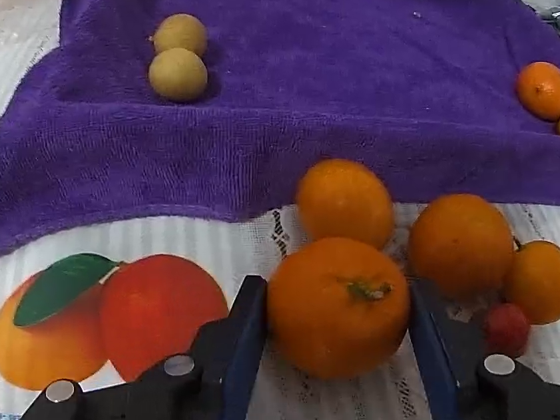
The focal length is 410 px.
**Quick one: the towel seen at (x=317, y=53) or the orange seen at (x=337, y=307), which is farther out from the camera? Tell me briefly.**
The towel is further.

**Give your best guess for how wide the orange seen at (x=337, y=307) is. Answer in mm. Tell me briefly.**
About 37 mm, judging by the image.

